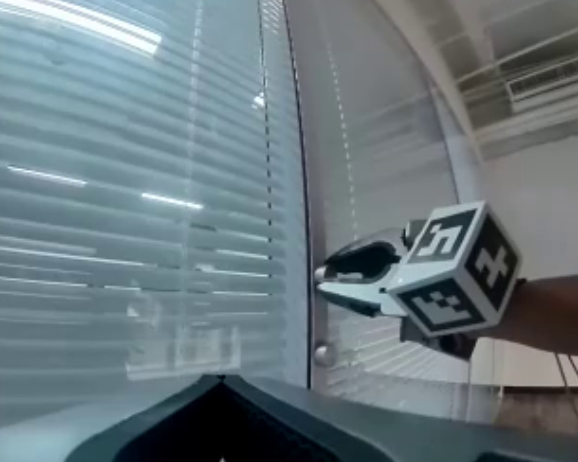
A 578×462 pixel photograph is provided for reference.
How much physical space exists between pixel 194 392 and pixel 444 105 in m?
1.984

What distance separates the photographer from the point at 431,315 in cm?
21.4

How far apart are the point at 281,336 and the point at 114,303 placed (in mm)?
184

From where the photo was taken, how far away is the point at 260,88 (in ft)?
1.188

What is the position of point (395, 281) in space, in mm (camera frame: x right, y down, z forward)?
(84, 39, 225)

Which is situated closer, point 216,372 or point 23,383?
point 23,383

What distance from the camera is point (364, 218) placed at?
0.503 metres

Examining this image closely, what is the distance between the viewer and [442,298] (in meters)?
0.198

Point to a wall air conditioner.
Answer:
(569, 76)

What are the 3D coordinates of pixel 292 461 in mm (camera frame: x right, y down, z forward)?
(4, 63, 66)

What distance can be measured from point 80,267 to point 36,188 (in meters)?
0.068

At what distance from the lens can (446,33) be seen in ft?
8.144

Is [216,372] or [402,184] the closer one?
[216,372]

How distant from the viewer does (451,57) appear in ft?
8.937

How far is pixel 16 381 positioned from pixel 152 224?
0.160 metres

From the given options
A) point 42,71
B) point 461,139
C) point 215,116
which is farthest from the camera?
point 461,139

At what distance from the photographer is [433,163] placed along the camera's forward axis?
0.993 m

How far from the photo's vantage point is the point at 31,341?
133 millimetres
